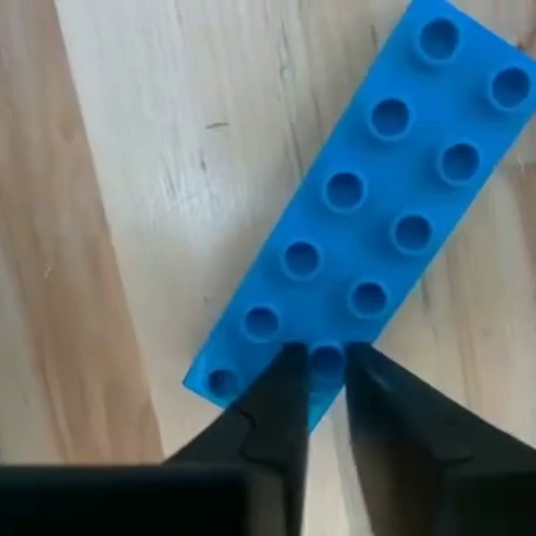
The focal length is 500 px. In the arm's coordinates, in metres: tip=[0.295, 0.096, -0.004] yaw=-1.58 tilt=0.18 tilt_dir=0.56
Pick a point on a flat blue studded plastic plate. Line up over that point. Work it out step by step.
Flat blue studded plastic plate: pixel (372, 245)
Going straight down, the gripper lands at: (332, 353)
Offset right in the image ≈ 0.008 m
Offset up in the image ≈ 0.027 m
Image right, in the arm's axes = (cos(yaw), sin(yaw)) = (cos(-1.58), sin(-1.58)) = (-0.009, -1.000)
Image up, in the arm's axes = (-sin(yaw), cos(yaw)) = (1.000, -0.009)
Move = offset right × image right + offset up × image up = 0.008 × (-0.009, -1.000) + 0.027 × (1.000, -0.009) = (0.027, -0.008) m
Goal = tip + move = (0.295, 0.096) + (0.027, -0.008) = (0.322, 0.088) m
Distance to move = √(0.027² + (-0.008)²) = 0.028 m
Lined up already (within 0.02 m)? 0.028 ≥ 0.02, so no
